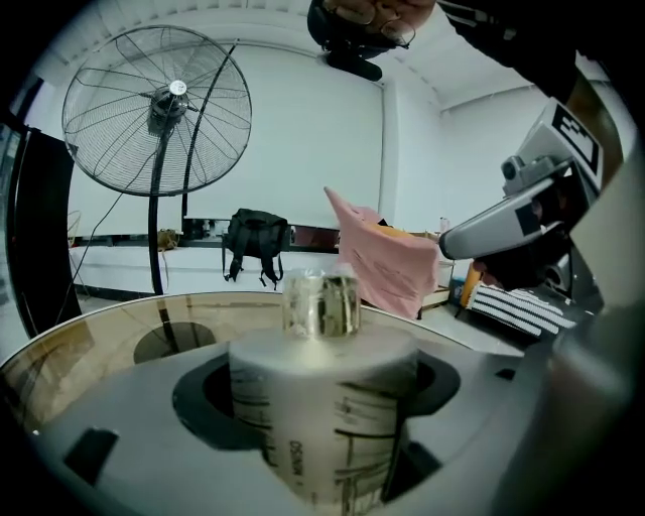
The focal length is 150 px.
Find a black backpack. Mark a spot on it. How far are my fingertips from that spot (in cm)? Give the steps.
Where the fingertips would meet: pixel (333, 327), depth ≈ 11.0 cm
Black backpack: pixel (254, 237), depth ≈ 92.8 cm
Forward = object depth - fingertip depth = 92.8 - 11.0 = 81.8 cm
Right of the fingertips ≈ -44.9 cm
Down from the fingertips ≈ -18.7 cm
Total distance = sqrt(forward^2 + right^2 + down^2) = sqrt(81.8^2 + (-44.9)^2 + (-18.7)^2) = 95.2 cm
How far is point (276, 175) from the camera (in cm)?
112.0
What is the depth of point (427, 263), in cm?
58.3
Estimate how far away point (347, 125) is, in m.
1.22
